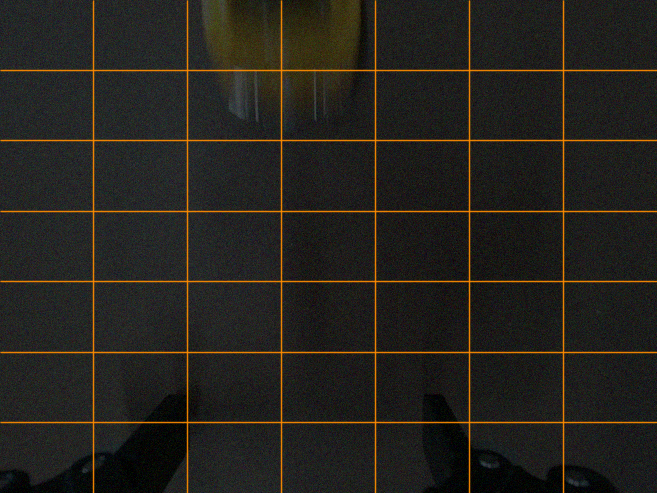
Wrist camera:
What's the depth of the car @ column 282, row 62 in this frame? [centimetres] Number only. 13
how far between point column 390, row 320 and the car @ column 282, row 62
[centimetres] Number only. 10
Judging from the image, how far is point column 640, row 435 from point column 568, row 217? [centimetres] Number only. 10
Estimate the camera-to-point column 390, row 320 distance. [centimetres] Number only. 15
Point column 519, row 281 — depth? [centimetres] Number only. 15
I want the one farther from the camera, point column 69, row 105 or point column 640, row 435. point column 640, row 435
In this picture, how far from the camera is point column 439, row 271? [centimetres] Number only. 15
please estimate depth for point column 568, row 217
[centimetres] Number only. 15
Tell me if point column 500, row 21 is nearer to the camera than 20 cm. Yep.
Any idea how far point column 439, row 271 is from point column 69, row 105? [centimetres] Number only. 14
